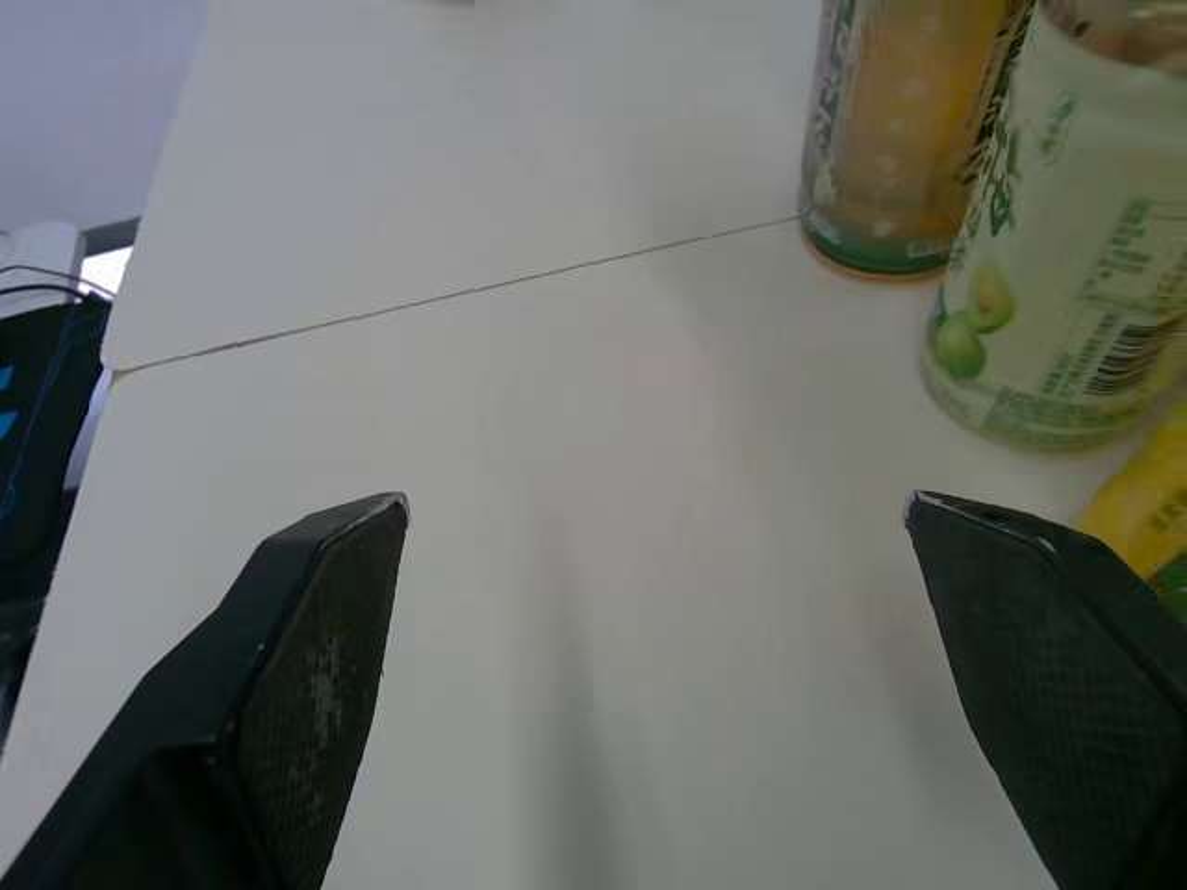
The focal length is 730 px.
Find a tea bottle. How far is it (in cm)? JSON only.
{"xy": [889, 130], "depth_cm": 20.7}
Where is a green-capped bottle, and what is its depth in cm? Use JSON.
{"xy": [1056, 243], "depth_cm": 15.7}
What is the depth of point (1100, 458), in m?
0.199
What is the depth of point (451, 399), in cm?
24.5
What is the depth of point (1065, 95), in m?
0.138
